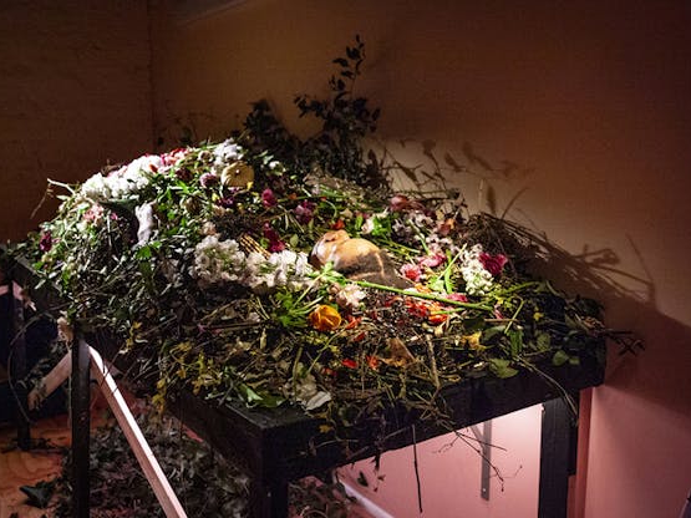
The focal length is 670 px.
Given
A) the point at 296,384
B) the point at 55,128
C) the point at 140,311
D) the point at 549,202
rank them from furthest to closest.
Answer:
the point at 55,128 → the point at 549,202 → the point at 140,311 → the point at 296,384

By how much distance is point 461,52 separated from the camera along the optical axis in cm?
246

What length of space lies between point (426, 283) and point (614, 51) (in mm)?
863

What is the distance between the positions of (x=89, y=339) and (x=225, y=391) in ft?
2.93

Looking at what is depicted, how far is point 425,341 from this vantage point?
167 cm

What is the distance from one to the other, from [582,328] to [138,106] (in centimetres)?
394

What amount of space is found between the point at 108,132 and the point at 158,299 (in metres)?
3.37

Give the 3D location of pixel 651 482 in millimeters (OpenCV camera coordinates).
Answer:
(892, 651, 1969)

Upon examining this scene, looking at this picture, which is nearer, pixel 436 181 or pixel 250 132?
pixel 436 181

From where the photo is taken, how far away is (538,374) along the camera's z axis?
1810 millimetres

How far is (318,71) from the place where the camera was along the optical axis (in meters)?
3.30

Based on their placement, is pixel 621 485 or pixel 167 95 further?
pixel 167 95

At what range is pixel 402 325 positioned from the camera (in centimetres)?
170

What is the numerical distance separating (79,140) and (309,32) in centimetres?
217

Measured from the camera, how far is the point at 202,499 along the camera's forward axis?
9.03ft

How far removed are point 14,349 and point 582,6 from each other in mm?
3235

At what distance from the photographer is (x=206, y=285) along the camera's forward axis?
1765mm

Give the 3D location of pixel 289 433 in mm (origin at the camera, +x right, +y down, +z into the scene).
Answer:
(-114, 355, 1361)

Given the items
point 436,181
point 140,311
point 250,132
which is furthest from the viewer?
point 250,132

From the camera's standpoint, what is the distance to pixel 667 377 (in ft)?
6.27

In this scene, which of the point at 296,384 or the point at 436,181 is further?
the point at 436,181

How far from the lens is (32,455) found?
3.62 m

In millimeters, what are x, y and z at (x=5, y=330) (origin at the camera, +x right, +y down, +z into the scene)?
(-2128, 448, 4174)
